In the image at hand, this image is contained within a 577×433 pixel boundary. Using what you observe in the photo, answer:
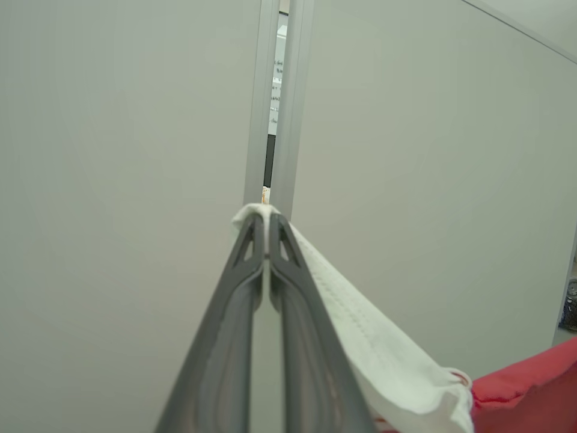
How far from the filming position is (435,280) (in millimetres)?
686

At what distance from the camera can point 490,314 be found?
79.6 cm

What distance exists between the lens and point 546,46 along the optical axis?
0.782 m

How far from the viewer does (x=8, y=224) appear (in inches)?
12.63

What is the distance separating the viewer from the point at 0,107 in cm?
30.2

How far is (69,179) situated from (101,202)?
4.9 cm

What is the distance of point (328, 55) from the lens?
0.500 meters

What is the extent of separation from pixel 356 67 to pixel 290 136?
0.182m

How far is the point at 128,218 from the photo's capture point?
385 millimetres

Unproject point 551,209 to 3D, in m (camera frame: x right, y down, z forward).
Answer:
(0.724, -0.020, 0.866)

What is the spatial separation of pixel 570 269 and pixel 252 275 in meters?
1.222

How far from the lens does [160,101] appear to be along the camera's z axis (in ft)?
1.263

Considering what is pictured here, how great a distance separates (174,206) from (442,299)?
0.623m

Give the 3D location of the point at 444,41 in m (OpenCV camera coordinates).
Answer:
(0.320, -0.359, 0.618)

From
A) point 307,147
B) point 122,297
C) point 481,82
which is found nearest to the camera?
point 122,297

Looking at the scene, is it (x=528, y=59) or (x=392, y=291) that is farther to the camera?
(x=528, y=59)

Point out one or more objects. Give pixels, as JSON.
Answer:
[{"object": "white sleeve", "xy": [380, 349]}]

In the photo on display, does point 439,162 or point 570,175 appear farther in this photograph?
point 570,175
